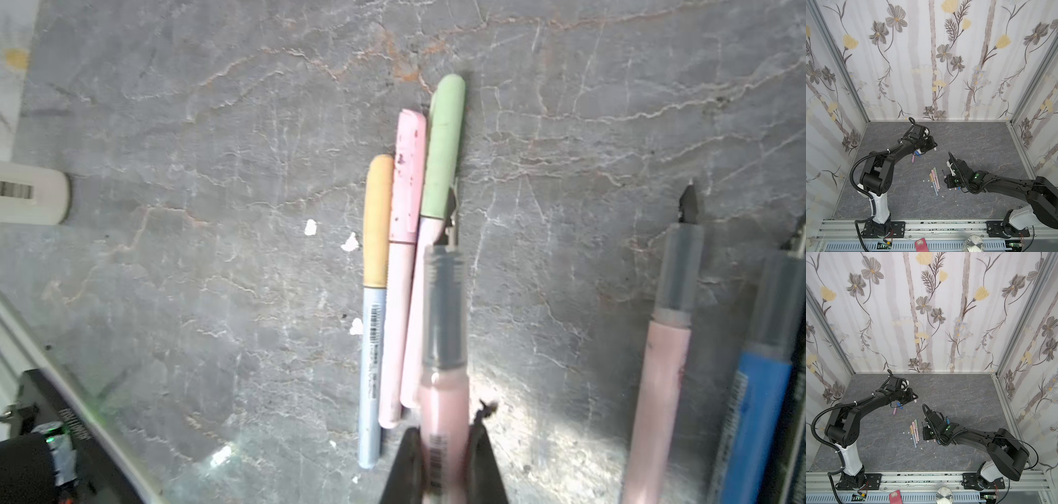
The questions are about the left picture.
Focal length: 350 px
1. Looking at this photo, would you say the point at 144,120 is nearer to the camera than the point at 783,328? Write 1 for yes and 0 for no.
0
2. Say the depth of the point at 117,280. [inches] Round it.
Roughly 12 in from the viewpoint.
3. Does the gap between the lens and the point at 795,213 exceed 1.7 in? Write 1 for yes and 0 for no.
1
